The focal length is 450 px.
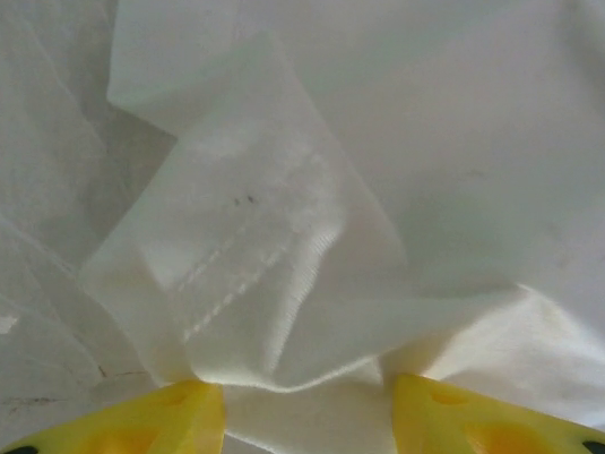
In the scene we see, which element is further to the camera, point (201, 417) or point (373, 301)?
point (373, 301)

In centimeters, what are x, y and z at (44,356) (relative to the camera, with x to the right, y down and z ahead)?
(-5.2, 2.6, 8.9)

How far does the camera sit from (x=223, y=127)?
0.266 ft

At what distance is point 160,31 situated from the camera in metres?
0.08

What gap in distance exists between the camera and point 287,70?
84 mm

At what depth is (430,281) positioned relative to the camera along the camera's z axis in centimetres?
10.1

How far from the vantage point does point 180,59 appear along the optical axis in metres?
0.08

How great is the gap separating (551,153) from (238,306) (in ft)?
0.27

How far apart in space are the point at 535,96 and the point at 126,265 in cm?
9.8

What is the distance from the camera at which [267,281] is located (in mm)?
89

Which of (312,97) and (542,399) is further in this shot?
(542,399)

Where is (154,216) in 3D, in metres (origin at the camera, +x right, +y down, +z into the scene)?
(-0.027, -0.002, 0.082)

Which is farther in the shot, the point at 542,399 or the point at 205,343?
the point at 542,399

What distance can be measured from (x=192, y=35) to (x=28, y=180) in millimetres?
40

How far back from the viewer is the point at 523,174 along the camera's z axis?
0.11 metres

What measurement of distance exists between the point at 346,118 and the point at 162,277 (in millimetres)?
49

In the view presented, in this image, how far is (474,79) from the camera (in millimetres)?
99

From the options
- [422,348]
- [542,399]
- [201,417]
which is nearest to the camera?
[201,417]

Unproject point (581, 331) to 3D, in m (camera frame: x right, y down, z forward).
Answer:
(0.072, 0.027, 0.113)

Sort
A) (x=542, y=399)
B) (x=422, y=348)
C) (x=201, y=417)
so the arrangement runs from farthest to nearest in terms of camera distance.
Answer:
(x=542, y=399) → (x=422, y=348) → (x=201, y=417)

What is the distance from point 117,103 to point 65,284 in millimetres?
36

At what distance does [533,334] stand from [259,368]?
70mm

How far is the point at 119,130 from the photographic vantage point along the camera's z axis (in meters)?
0.08
